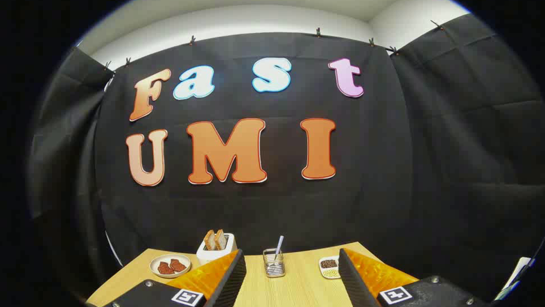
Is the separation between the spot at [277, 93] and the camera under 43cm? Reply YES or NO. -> NO
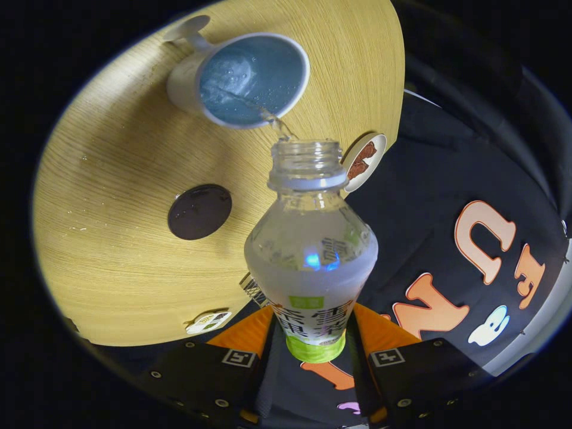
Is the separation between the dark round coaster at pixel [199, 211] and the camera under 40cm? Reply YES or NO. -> YES
